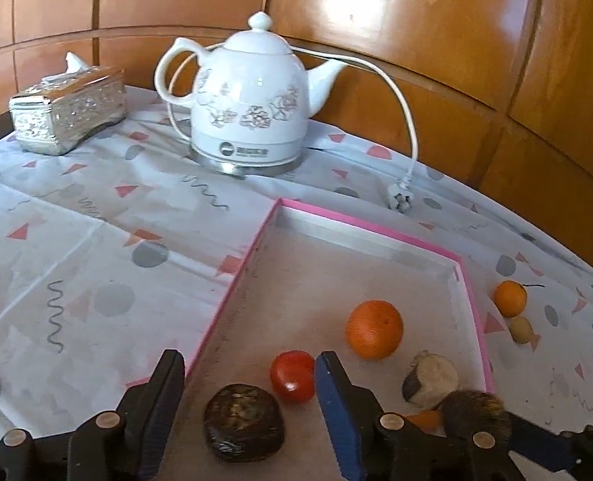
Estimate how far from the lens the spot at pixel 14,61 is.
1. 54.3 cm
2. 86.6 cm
1.

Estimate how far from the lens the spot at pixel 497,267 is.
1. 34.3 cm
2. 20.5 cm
1.

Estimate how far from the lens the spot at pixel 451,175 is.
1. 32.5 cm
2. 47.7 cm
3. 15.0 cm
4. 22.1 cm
2.

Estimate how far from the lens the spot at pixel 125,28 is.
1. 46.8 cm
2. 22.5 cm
1.

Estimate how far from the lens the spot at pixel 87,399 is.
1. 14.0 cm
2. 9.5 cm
1.

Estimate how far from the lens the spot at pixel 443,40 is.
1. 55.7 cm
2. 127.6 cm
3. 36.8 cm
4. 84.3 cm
3.

